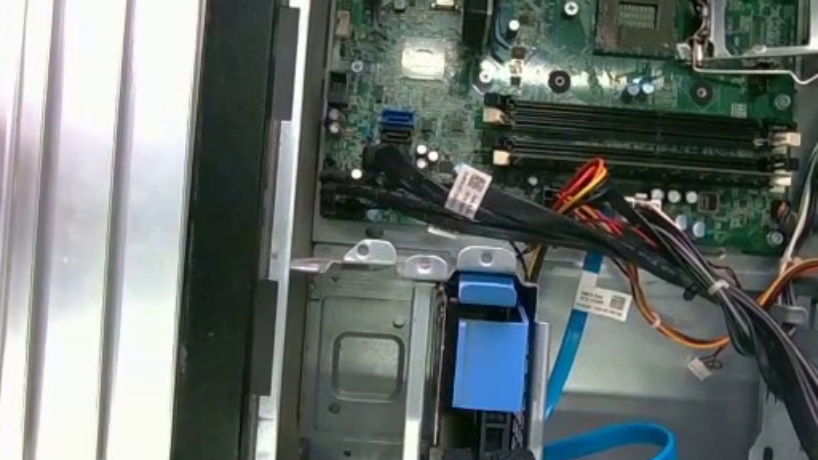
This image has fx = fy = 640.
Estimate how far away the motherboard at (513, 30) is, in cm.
32.6
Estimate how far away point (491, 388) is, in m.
0.187
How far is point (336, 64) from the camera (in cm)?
32.9
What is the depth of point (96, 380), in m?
0.346
